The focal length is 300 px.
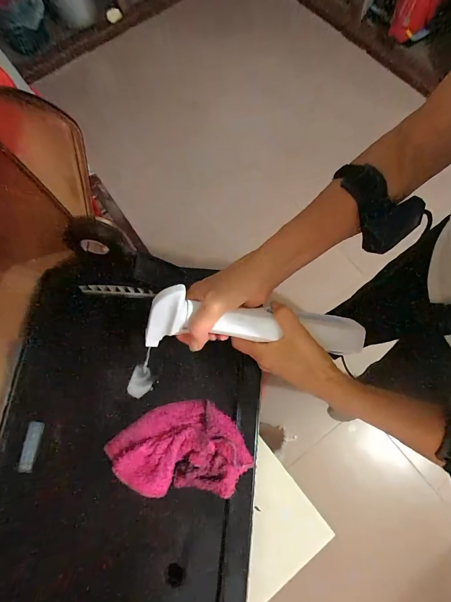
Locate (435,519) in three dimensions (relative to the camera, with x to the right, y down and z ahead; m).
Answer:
(0.998, 1.037, 1.276)

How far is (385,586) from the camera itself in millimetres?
1228

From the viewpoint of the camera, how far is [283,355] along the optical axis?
1.052 feet

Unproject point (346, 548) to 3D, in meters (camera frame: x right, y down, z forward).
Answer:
(0.590, 1.208, 1.332)

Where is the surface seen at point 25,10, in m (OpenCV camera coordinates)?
(-0.905, -1.315, 1.532)

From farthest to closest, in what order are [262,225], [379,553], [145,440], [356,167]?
[379,553], [262,225], [145,440], [356,167]

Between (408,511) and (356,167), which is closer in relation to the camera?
(356,167)

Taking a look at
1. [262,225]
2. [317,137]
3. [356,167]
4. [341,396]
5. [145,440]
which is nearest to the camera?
[341,396]

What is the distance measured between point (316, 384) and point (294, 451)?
83.2 centimetres

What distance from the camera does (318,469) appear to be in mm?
1531

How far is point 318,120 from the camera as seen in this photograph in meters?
0.866

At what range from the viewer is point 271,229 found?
1.166 m

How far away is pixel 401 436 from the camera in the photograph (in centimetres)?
28.2

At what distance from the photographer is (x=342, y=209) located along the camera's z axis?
1.077 ft

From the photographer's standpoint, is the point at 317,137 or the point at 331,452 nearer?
the point at 317,137

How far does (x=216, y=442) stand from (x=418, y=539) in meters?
1.624

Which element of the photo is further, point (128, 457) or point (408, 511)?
point (408, 511)

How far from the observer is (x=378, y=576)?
4.123 feet

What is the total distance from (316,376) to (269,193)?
2.738 ft

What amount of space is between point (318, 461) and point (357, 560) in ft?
1.475

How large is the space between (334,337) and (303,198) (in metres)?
0.841

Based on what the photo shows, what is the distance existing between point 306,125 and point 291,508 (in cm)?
89.9

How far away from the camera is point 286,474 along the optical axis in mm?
415
